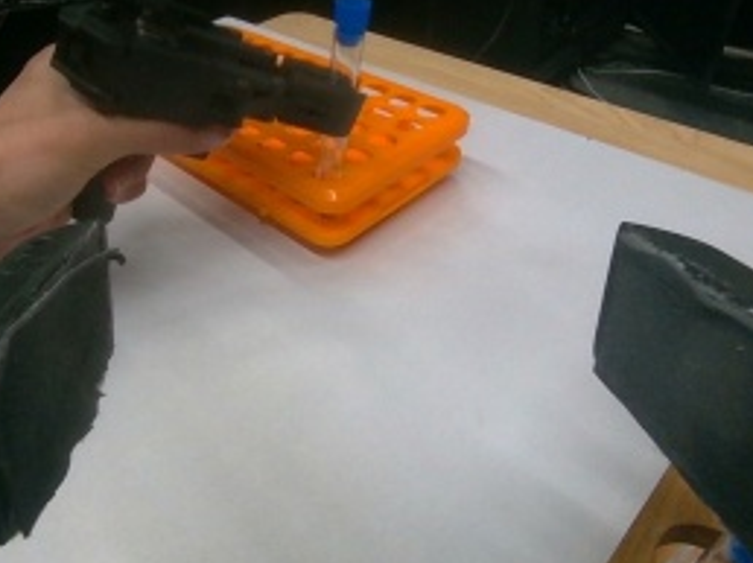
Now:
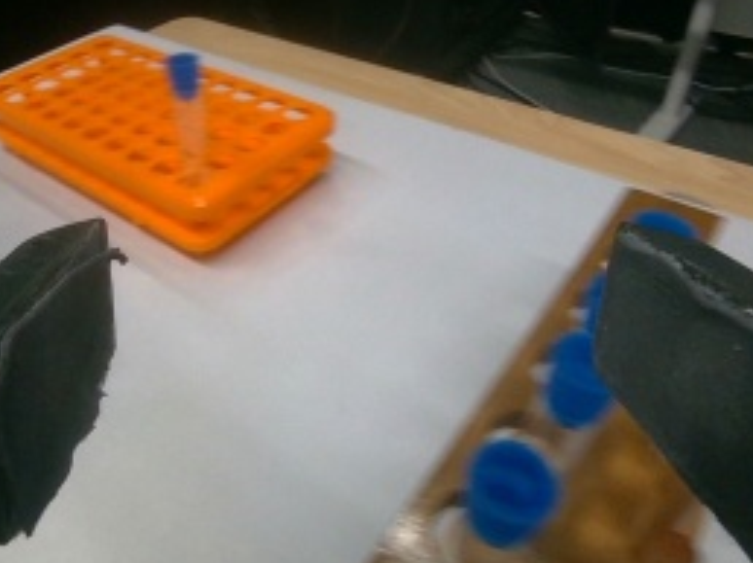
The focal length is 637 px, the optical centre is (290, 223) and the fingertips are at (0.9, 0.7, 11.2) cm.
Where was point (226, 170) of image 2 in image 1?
[360, 165]
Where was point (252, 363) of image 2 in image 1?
[385, 365]
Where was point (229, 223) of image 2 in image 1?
[359, 219]
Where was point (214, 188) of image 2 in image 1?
[348, 182]
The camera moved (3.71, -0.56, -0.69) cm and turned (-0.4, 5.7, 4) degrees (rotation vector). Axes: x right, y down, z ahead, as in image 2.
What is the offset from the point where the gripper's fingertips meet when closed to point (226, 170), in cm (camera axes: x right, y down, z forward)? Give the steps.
Same point in image 1: (360, 165)
Lens distortion: small
Corrected for the turn = (360, 165) rotated by (0.4, -5.7, -4) degrees = (292, 158)
Parallax in x = 292 - 226 = 66 px
Pixels from centre = 292 - 290 = 2 px
Depth = (focal length · move right - pixels from centre · move ahead) / parallax = (637 · 3.71 - 2 · (-0.69)) / 66 = (2363.27 - (-1.38)) / 66 = 2364.65 / 66 = 35.8 cm
Right of the camera = (x - centre x) · depth / focal length = (226 - 290) · 35.8 / 637 = -3.6 cm
Down from the camera = (y - centre y) · depth / focal length = (170 - 223) · 35.8 / 637 = -3.0 cm
Offset = (right, down, depth) - fingertips = (-3.6, -3.0, 35.8) - (0.9, 0.7, 11.2) = (-4.5, -3.7, 24.6) cm
If I closed now, would that point be between the fingertips? no
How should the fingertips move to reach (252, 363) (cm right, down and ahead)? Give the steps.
Same point in image 1: (385, 365)
Lens distortion: small
Corrected for the turn = (385, 365) rotated by (0.4, -5.7, -4) degrees = (330, 354)
Parallax in x = 330 - 252 = 78 px
Pixels from centre = 330 - 290 = 40 px
Depth = (focal length · move right - pixels from centre · move ahead) / parallax = (637 · 3.71 - 40 · (-0.69)) / 78 = (2363.27 - (-27.6)) / 78 = 2390.87 / 78 = 30.7 cm
Right of the camera = (x - centre x) · depth / focal length = (252 - 290) · 30.7 / 637 = -1.8 cm
Down from the camera = (y - centre y) · depth / focal length = (363 - 223) · 30.7 / 637 = 6.7 cm
Offset = (right, down, depth) - fingertips = (-1.8, 6.7, 30.7) - (0.9, 0.7, 11.2) = (-2.7, 6.0, 19.5) cm
If I closed now, would that point be between the fingertips? no
